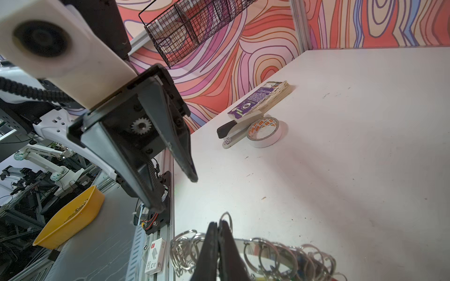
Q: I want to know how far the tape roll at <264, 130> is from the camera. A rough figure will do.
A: 431 mm
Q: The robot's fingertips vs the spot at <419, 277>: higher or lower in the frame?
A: higher
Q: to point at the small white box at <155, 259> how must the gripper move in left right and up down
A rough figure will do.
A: left by 121 mm, then down by 263 mm
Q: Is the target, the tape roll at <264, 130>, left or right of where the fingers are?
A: right
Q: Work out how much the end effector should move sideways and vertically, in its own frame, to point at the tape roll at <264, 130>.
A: right by 139 mm, then down by 85 mm
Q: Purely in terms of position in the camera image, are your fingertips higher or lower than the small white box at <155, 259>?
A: higher
